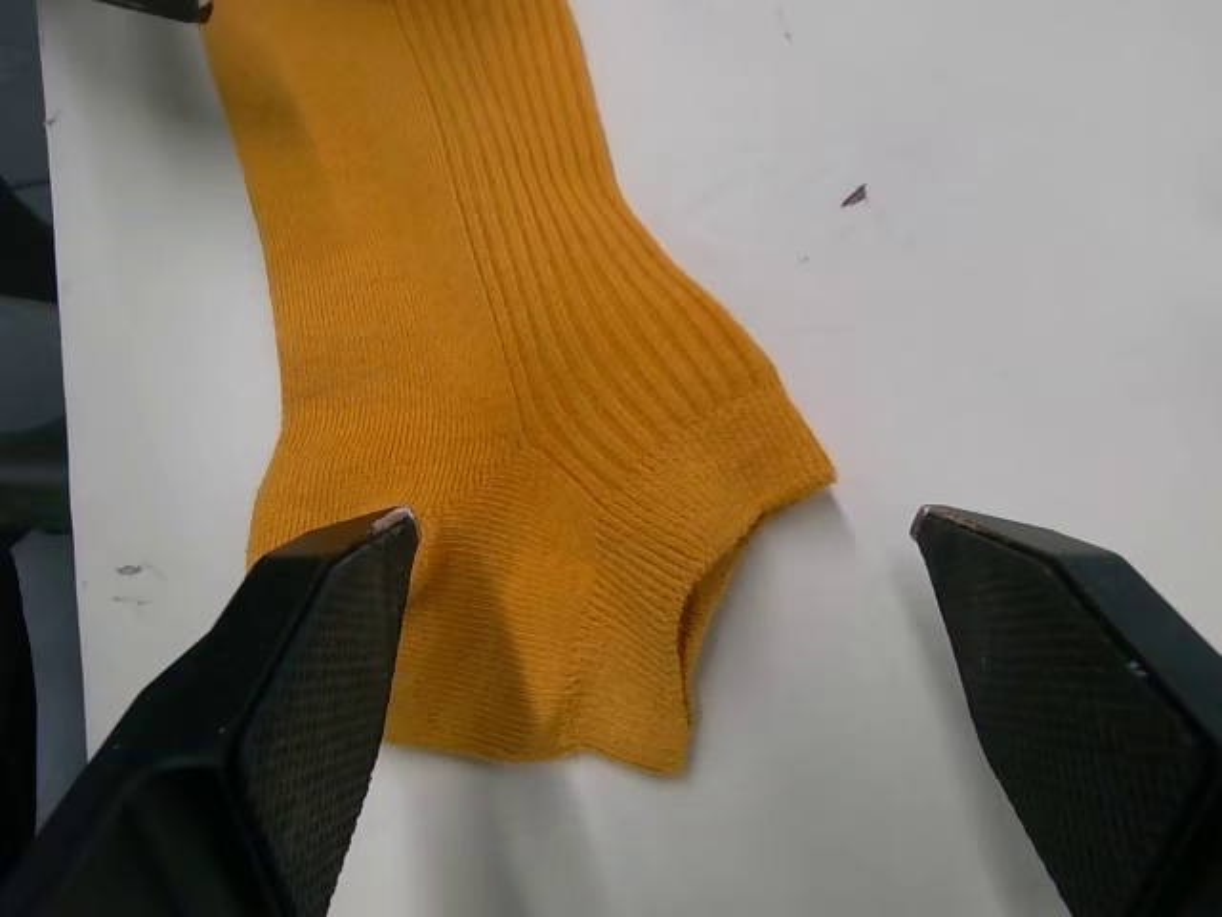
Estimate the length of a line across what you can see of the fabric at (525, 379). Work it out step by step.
Real span ≈ 8.6 cm
Edges: (283, 401), (766, 359)
Span in the image = √((766 - 283)² + (401 - 359)²) = 485 px
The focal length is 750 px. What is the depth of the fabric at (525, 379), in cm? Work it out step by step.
Depth = focal length · real span / span in the image = 750 · 8.6 / 485 = 13.3 cm
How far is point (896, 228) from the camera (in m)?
0.148
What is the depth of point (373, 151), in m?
0.151
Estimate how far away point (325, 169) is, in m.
0.151
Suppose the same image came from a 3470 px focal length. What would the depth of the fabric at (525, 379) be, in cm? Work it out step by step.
Depth = focal length · real span / span in the image = 3470 · 8.6 / 485 = 61.5 cm
